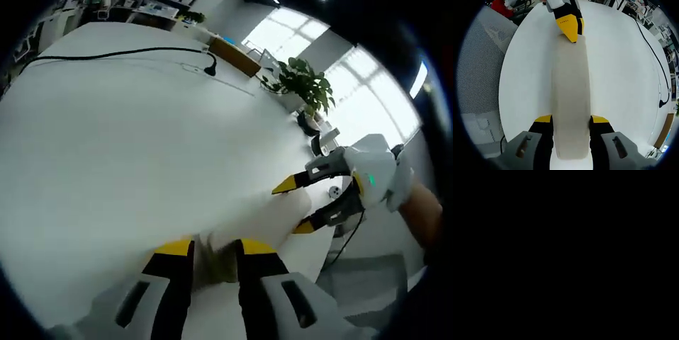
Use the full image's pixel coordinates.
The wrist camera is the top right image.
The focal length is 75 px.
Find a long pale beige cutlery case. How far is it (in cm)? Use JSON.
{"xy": [571, 81], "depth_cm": 10.7}
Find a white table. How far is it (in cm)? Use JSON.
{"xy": [619, 71], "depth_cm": 14.2}
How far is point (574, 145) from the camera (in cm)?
8.7
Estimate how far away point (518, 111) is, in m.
0.12
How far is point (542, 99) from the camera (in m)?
0.13
